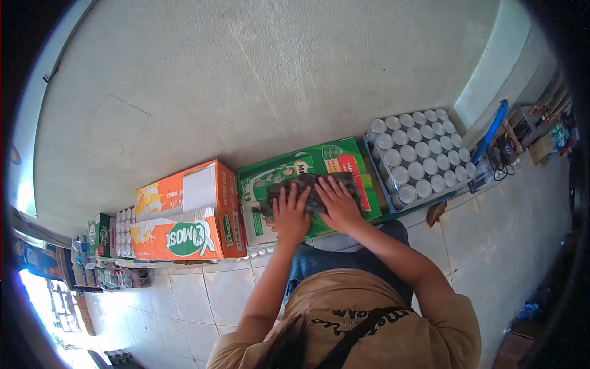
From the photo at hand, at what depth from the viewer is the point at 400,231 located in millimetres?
711

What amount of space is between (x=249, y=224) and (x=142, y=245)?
1.305ft

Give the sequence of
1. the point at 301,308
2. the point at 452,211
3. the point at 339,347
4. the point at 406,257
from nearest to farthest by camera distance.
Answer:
1. the point at 339,347
2. the point at 301,308
3. the point at 406,257
4. the point at 452,211

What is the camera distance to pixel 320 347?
0.562 ft

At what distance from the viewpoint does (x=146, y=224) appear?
0.46 m

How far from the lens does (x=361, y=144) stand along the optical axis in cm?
60.3

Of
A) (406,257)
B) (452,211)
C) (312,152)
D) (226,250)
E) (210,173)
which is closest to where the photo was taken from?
(406,257)

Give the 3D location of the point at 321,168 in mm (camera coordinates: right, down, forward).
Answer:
(70, -57, 549)

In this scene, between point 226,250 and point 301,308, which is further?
point 226,250

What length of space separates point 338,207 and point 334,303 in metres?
0.25

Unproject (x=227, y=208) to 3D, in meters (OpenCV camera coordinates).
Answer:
(-0.187, 0.056, 0.475)

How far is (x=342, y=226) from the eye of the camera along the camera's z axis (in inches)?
17.75

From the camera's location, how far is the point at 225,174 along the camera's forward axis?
1.652 ft

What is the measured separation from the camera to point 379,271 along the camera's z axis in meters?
0.37

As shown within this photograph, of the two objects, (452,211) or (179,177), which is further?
(452,211)

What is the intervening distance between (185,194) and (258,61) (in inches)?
15.47

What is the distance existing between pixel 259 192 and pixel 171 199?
0.950 feet

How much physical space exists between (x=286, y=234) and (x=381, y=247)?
23.6 centimetres

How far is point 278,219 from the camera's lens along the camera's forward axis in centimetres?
49.4

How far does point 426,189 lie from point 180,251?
67.9 cm

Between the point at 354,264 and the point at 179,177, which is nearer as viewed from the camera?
the point at 354,264

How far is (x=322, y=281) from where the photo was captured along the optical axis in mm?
372

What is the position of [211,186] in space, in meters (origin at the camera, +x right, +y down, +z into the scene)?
(-0.223, -0.002, 0.452)
